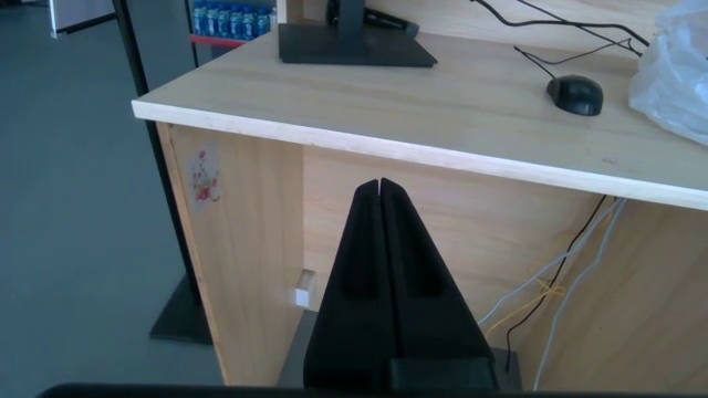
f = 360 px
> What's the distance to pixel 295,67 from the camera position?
17.5 inches.
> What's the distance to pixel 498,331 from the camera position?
45.7 inches.
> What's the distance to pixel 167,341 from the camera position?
44.7 inches.
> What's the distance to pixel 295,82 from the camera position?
15.6 inches.
